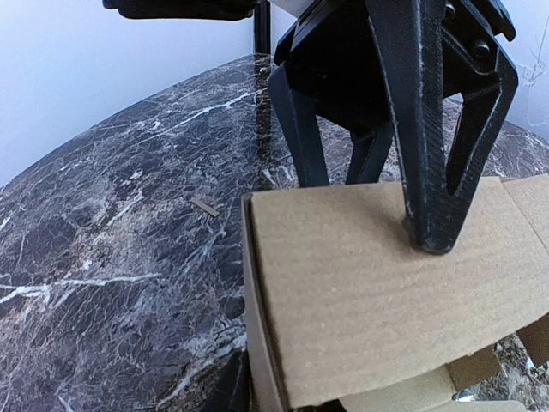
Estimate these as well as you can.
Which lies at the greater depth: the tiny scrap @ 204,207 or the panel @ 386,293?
tiny scrap
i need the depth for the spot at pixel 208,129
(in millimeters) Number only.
331
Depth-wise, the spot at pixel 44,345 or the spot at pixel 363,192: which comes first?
spot at pixel 363,192
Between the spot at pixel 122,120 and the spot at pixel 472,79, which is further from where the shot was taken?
spot at pixel 122,120
